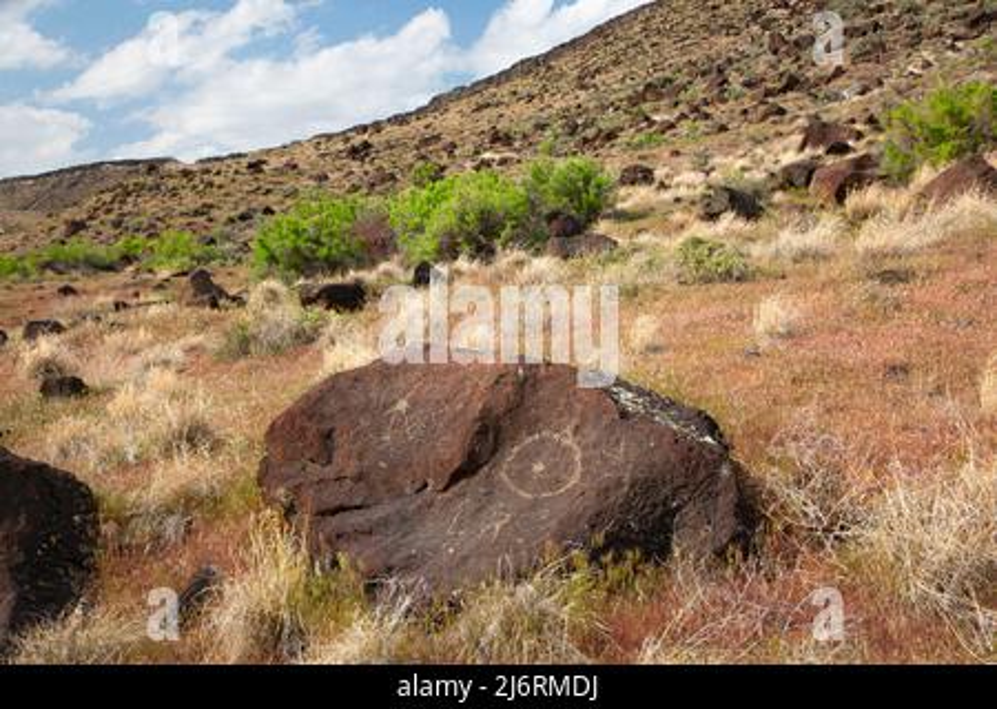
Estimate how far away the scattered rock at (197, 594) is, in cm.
504.3
